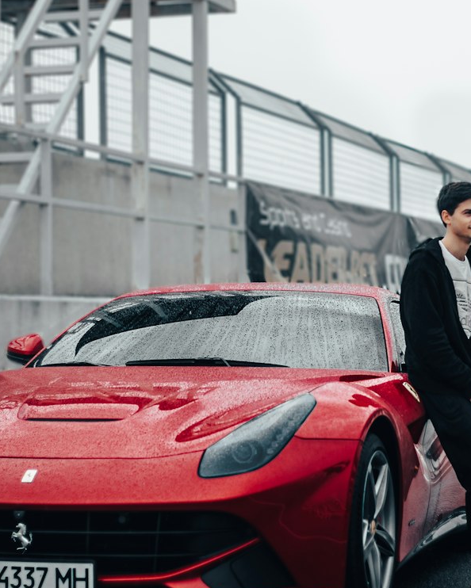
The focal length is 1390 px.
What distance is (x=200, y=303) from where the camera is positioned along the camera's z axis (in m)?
5.95

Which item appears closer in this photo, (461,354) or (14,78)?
(461,354)

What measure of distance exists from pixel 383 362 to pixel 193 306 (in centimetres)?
92

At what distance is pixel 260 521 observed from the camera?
423 centimetres

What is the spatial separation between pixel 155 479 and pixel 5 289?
9150mm

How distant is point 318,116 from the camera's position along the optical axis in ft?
57.4

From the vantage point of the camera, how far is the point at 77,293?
14088mm

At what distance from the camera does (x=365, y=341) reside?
5613 millimetres

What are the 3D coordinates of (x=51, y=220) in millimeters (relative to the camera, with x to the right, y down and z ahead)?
(-1508, -599, 11481)

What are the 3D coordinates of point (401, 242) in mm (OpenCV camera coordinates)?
(2250, -694, 18785)

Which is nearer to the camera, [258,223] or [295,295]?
[295,295]

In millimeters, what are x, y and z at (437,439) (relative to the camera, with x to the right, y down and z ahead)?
(834, 601, 5697)

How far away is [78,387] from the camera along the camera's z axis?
16.5 ft

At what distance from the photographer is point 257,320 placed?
224 inches

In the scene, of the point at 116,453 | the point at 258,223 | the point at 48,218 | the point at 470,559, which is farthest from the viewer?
the point at 258,223

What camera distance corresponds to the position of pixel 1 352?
10.4 meters

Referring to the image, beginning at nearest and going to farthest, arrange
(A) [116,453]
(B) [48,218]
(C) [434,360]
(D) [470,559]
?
(A) [116,453], (C) [434,360], (D) [470,559], (B) [48,218]

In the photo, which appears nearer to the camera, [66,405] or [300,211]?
[66,405]

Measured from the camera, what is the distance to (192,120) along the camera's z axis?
1479cm

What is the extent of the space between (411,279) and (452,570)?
142 centimetres

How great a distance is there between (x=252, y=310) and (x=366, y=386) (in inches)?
36.7

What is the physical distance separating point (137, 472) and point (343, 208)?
12718 millimetres

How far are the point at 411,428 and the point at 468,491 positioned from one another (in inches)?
13.2
